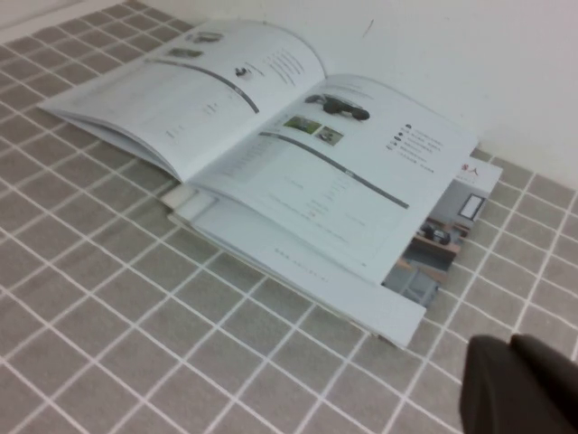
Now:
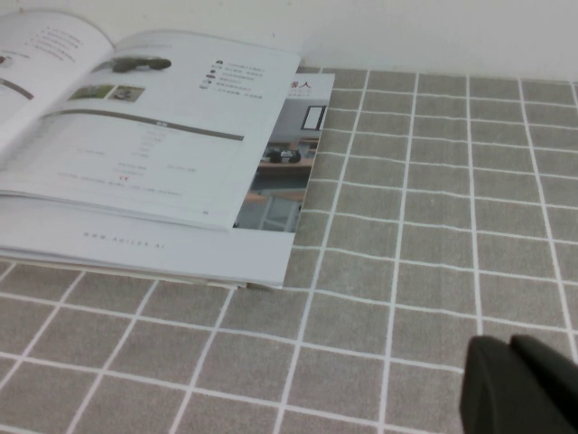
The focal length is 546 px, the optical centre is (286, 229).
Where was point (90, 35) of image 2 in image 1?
[312, 65]
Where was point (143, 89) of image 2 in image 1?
[342, 136]
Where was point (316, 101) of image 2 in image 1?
[478, 191]
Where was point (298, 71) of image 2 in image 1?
[472, 154]
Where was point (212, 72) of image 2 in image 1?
[400, 135]
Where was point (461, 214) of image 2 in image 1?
[567, 344]
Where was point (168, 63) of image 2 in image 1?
[367, 116]
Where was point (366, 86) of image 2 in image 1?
[526, 188]
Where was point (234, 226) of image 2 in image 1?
[382, 284]
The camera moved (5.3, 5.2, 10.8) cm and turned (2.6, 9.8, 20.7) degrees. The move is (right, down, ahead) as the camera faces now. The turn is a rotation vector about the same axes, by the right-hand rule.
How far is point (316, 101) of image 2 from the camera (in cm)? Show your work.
Same point in image 1: (478, 191)
Lens distortion: small
Corrected for the turn = (478, 191) rotated by (-2.6, -9.8, -20.7) degrees = (359, 170)
Parallax in y = 170 - 101 = 69 px
Pixels from centre = 170 - 229 = -59 px
Depth = (focal length * move down - pixels from centre * move ahead) / parallax = (546 * 5.2 - (-59) * 10.8) / 69 = (2839.2 - (-637.2)) / 69 = 3476.4 / 69 = 50.4 cm
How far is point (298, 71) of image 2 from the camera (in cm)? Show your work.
Same point in image 1: (472, 154)
Lens distortion: small
Corrected for the turn = (472, 154) rotated by (-2.6, -9.8, -20.7) degrees = (342, 139)
Parallax in y = 139 - 71 = 68 px
Pixels from centre = 139 - 229 = -90 px
Depth = (focal length * move down - pixels from centre * move ahead) / parallax = (546 * 5.2 - (-90) * 10.8) / 68 = (2839.2 - (-972)) / 68 = 3811.2 / 68 = 56.0 cm
